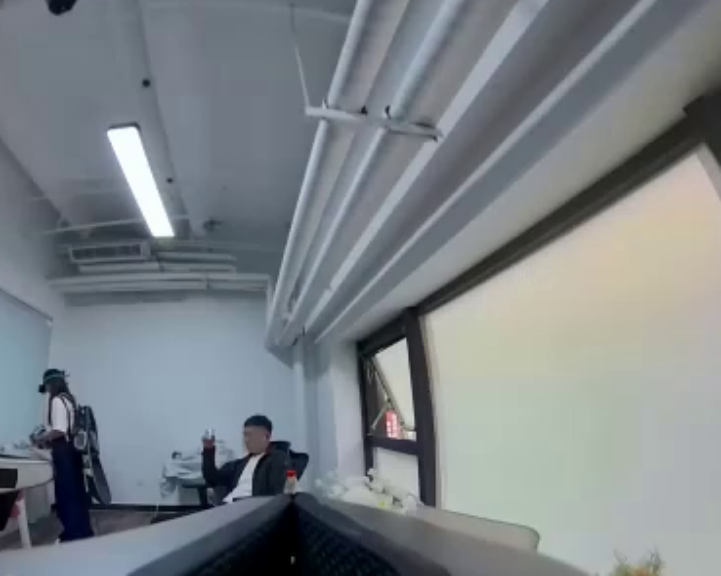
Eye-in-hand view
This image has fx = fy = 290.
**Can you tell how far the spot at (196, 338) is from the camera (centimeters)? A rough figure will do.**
295

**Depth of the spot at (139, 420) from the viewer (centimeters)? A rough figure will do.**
232

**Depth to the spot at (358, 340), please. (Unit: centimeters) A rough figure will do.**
262

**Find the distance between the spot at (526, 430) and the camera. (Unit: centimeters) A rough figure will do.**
108

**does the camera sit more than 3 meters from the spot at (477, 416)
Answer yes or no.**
no

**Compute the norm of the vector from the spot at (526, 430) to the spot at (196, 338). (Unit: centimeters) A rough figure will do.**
315

